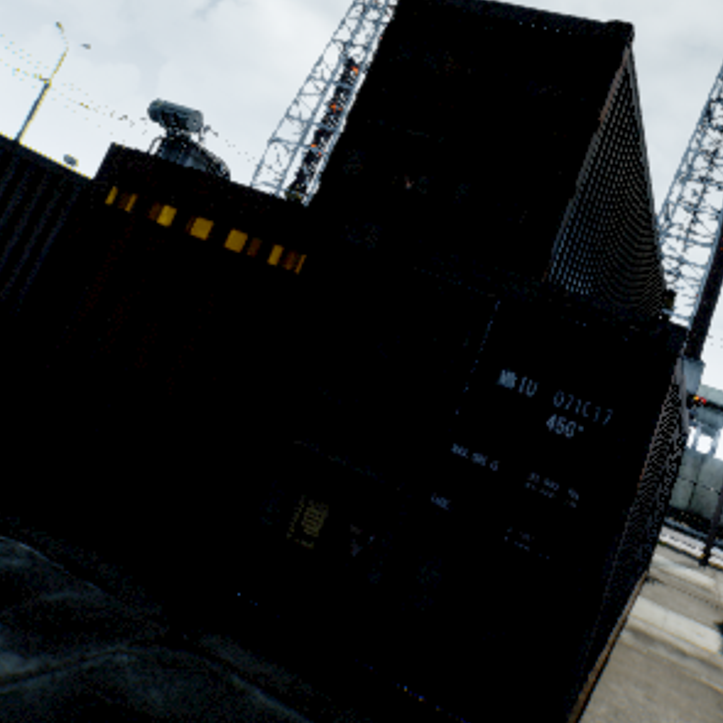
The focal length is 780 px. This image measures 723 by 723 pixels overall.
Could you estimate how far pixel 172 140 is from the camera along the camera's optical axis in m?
26.9

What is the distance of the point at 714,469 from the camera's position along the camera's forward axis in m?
37.5

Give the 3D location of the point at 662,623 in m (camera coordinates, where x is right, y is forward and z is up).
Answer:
(4.56, 12.27, -3.77)

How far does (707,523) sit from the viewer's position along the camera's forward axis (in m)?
37.5

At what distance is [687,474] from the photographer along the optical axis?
37998 millimetres

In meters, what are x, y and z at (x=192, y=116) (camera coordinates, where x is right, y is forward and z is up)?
(-5.60, 25.98, 8.33)

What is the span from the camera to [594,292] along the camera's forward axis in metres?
9.97

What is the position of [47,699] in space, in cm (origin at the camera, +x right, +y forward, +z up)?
(-148, 450, -156)

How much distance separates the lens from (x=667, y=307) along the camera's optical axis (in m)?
48.2

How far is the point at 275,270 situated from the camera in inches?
252

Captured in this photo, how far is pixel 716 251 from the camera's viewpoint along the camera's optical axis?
46536 millimetres

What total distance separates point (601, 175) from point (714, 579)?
15.7 m

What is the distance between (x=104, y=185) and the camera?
7180 millimetres
